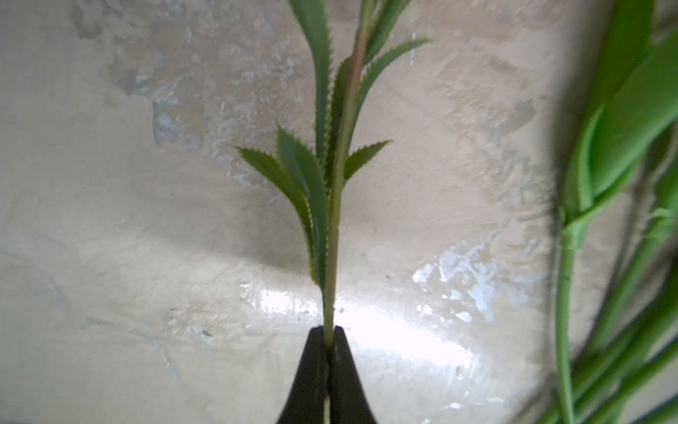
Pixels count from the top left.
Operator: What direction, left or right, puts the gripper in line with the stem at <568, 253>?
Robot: right
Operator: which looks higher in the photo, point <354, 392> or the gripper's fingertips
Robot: the gripper's fingertips
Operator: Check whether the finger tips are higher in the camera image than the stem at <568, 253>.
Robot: no
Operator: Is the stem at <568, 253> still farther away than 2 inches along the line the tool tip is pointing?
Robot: no
